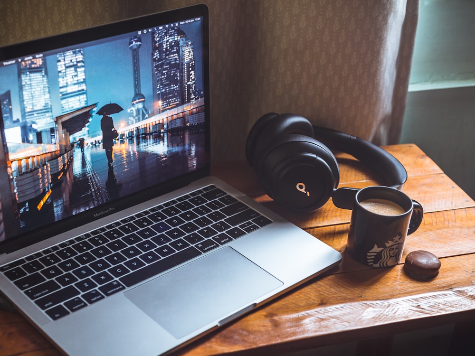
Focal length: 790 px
In this picture, how far from the camera is the spot at pixel (73,65)? Report lengths in cm. Reply in plain English.
Answer: The spot at pixel (73,65) lies at roughly 77.3 cm from the camera.
Estimate how far from the lens the headphone ear cup at (299,172) is. Report lengths in cm. Reply in plain English.
Answer: The photo places the headphone ear cup at (299,172) at a depth of 87.0 cm.
Between the spot at pixel (409,121) and the black keyboard key at (159,267), which is nearer the lens? Reply in plain English.
Answer: Looking at the black keyboard key at (159,267) and the spot at pixel (409,121), the camera sits closer to the black keyboard key at (159,267).
Let me know the depth of the black over-ear headphones at (311,161). Report lengths in cm. Reply in plain English.
Answer: Judging by eye, the black over-ear headphones at (311,161) are 86.0 cm from the camera.
Estimate the distance from the camera to the black ceramic mug at (382,225). Report lengths in cm. Reply in plain English.
Answer: The black ceramic mug at (382,225) appears at a camera distance of 78.8 cm.
How far is the spot at pixel (299,126) from me, looking through this camera? Report lengths in cm. Reply in plain English.
Answer: The camera depth at the spot at pixel (299,126) is 91.8 cm.
